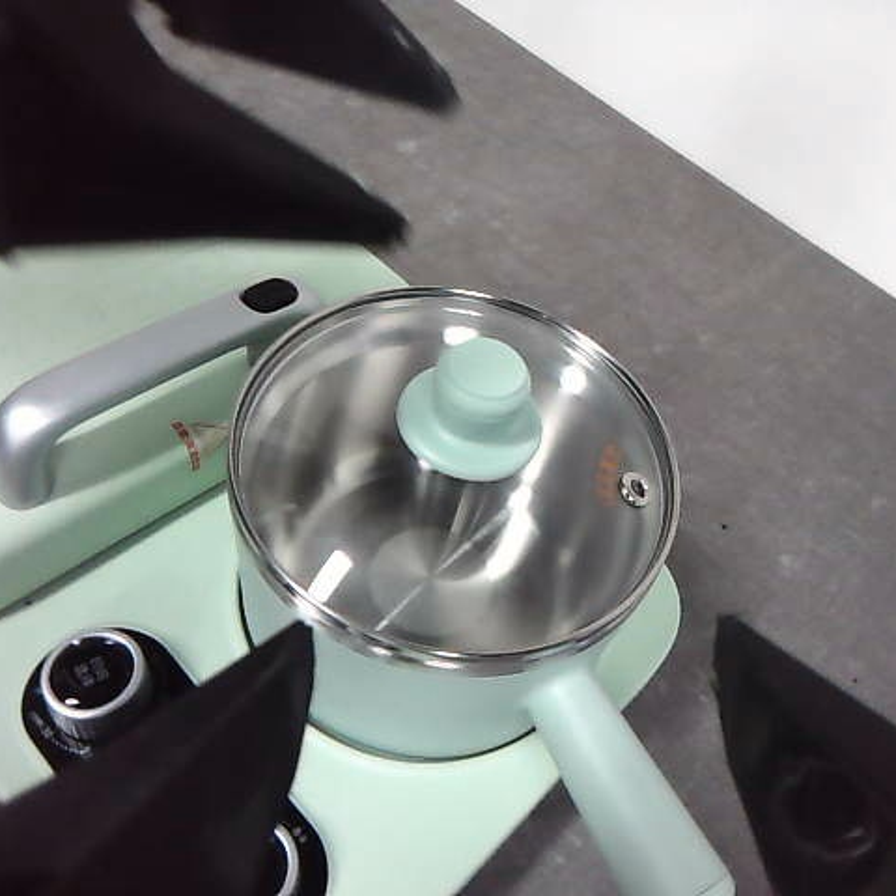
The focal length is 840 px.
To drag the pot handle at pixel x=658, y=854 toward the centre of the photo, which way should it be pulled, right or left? Left
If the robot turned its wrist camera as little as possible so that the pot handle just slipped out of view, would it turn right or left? Left
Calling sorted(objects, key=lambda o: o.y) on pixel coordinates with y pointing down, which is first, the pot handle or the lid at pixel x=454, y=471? The lid
